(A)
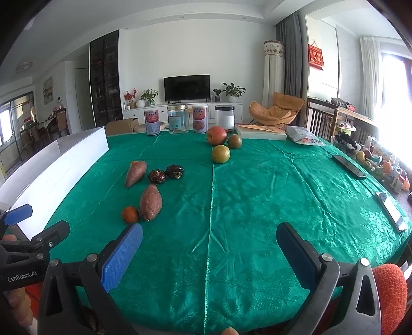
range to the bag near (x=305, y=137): 0.555 metres
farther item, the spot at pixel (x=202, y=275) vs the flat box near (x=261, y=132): the flat box near (x=261, y=132)
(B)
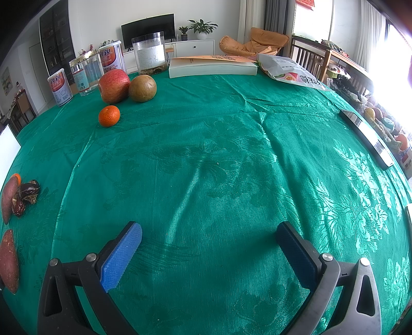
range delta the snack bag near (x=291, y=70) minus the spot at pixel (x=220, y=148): 0.104 metres
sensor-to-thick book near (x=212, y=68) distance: 0.294 metres
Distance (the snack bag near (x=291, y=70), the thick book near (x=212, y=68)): 0.181 metres
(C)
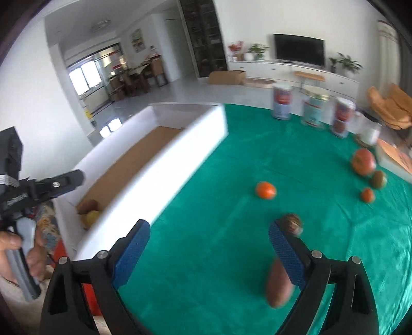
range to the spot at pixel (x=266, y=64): 2.081 metres
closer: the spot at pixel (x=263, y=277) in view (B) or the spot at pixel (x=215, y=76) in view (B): the spot at pixel (x=263, y=277) in view (B)
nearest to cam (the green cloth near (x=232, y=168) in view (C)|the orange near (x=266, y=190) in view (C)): the orange
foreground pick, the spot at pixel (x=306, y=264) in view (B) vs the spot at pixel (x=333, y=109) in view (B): the spot at pixel (x=306, y=264) in view (B)
